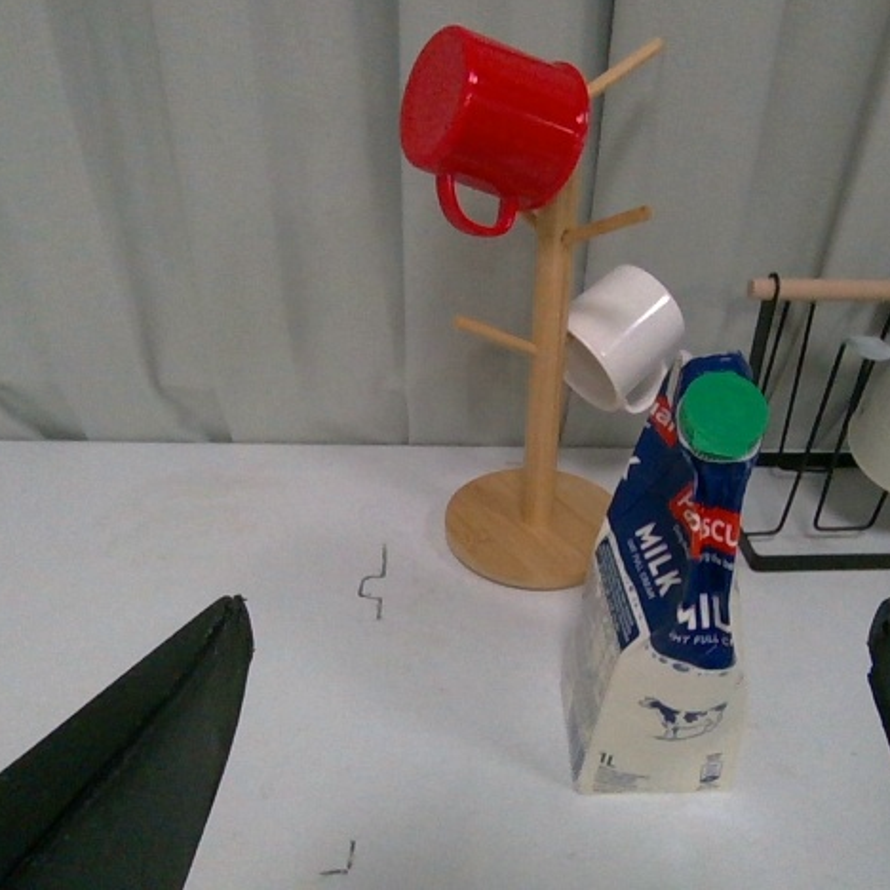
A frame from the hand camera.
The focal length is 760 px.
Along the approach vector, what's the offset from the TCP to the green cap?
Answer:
In the gripper's forward direction, the gap from the tips to the green cap measures 0.162 m.
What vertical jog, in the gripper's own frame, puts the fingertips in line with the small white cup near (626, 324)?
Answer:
For the arm to point straight at the small white cup near (626, 324), its up/down shift in the gripper's own frame is 0.098 m down.
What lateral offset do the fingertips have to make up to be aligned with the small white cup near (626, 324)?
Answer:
Centering the tool tip on the small white cup near (626, 324) calls for a sideways translation of 0.082 m right.
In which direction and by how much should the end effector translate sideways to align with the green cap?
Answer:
The left-right offset of the green cap with respect to the end effector is 0.079 m right.
